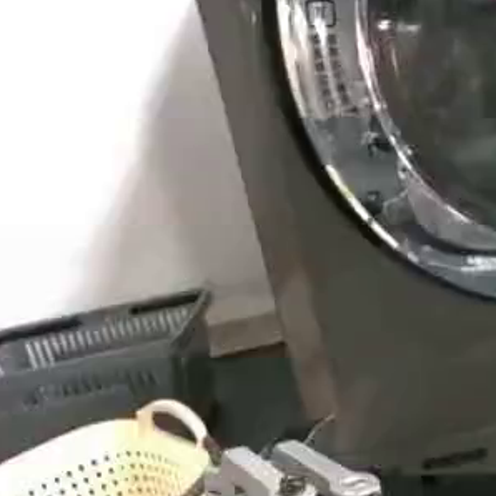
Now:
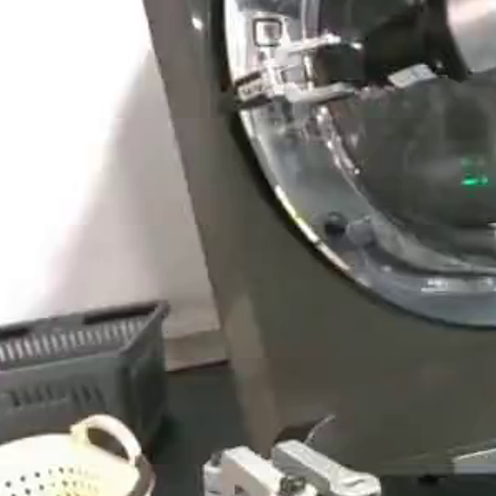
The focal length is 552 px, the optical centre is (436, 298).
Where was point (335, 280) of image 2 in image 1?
[386, 258]
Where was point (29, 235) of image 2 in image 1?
[73, 230]
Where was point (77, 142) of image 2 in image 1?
[114, 137]
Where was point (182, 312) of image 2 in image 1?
[223, 300]
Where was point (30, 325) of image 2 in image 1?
[81, 317]
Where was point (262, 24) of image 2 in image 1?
[313, 5]
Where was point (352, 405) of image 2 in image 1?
[406, 384]
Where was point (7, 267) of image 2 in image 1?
[54, 262]
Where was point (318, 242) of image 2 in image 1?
[370, 220]
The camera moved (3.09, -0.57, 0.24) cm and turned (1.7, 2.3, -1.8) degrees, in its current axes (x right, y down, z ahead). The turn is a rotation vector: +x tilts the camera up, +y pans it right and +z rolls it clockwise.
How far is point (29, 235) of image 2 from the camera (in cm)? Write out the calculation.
Same point in image 1: (73, 230)
Lens distortion: too large to triangulate
Depth by eye ≈ 116.6 cm
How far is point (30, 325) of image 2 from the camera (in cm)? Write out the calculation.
Same point in image 1: (81, 317)
Lens distortion: small
Corrected for the turn = (81, 317) rotated by (-1.7, -2.3, 1.8) degrees = (48, 322)
Disparity in x = 48 − 30 = 18 px
Pixels from centre = 48 − 436 = -388 px
Depth = (focal length × move right − pixels from centre × move ahead) ÷ disparity = (552 × 3.09 − (-388) × 0.24) ÷ 18 = (1705.68 − (-93.12)) ÷ 18 = 1798.8 ÷ 18 = 99.9 cm
